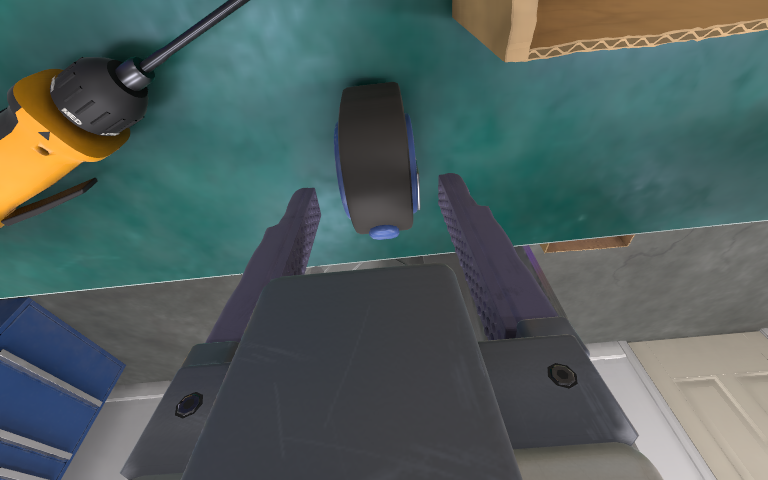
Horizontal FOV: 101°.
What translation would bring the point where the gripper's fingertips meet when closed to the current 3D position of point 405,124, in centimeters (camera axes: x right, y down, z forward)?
(1.3, -3.0, -2.1)

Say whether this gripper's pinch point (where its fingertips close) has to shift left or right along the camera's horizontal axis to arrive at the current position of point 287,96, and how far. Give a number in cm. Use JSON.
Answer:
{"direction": "left", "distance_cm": 5.2}

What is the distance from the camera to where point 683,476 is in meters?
1.476

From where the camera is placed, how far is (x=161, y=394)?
2.015 metres

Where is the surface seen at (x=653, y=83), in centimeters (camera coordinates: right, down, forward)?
(15.6, -9.0, 18.4)

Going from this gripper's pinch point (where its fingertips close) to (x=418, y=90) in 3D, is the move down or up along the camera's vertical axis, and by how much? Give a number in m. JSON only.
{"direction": "up", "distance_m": 0.062}

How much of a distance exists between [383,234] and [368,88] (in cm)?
7.8

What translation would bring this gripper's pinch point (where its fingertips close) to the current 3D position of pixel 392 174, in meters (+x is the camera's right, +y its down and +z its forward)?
(0.007, -0.006, -0.022)

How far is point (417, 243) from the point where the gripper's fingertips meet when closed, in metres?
0.105

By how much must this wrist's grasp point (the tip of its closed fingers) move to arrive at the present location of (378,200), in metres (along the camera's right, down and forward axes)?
(0.001, 0.005, -0.017)

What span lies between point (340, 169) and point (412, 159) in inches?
1.34

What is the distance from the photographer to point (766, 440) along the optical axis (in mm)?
1544

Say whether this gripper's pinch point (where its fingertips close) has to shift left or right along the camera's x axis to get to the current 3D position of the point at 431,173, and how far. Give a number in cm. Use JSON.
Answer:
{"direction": "right", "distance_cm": 3.6}

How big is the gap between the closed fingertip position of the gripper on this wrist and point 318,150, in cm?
6.3

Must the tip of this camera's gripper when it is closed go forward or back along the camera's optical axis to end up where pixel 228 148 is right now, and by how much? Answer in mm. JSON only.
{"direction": "forward", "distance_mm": 33}

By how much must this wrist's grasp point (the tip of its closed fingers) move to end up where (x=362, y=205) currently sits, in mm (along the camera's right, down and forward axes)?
(-7, 7, -15)

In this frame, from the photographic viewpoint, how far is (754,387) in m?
1.714

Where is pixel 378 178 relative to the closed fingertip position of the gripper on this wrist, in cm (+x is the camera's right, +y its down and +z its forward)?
(0.1, -0.5, -2.1)

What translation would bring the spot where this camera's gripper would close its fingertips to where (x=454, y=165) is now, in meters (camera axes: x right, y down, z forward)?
(0.051, -0.027, 0.048)

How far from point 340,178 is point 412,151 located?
36 millimetres
